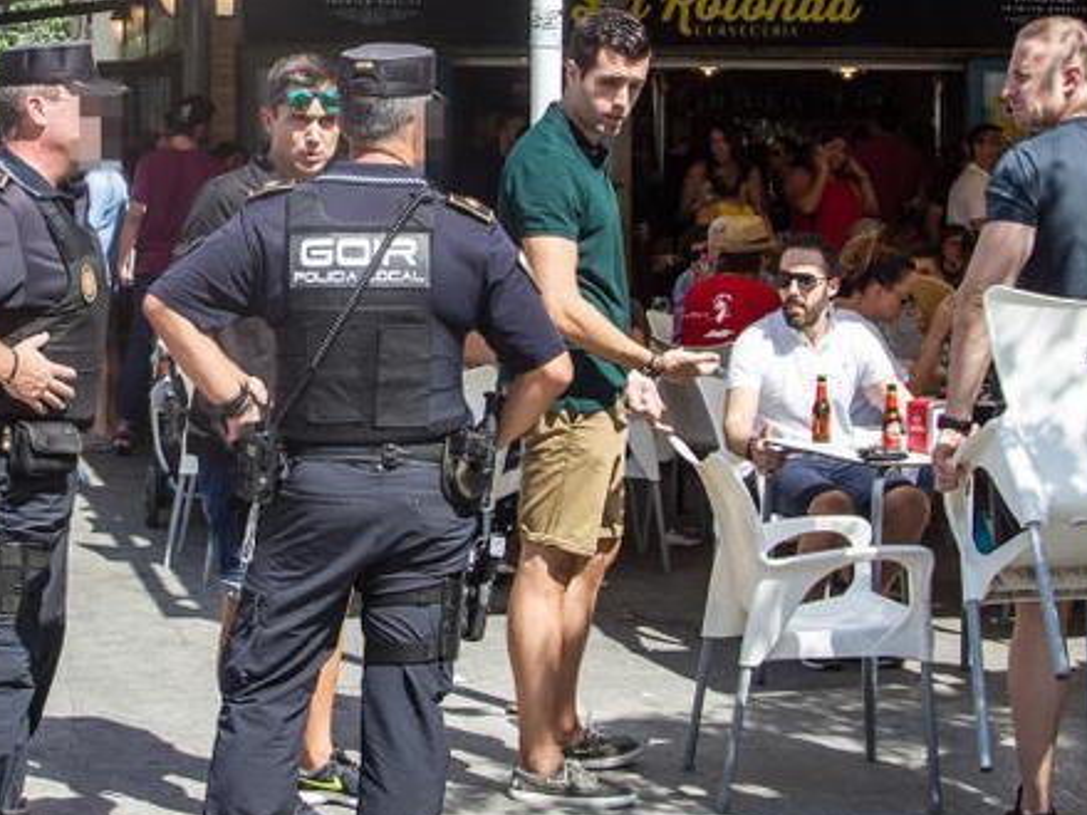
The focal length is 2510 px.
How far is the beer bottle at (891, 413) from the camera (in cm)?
796.3
